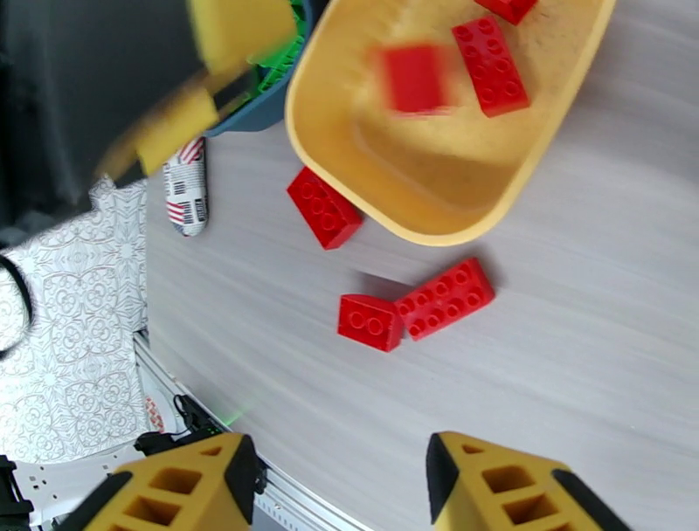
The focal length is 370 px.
- measured depth of the surface at (238, 240): 383mm
- measured depth of the surface at (311, 453): 365mm
- measured depth of the surface at (100, 401): 599mm
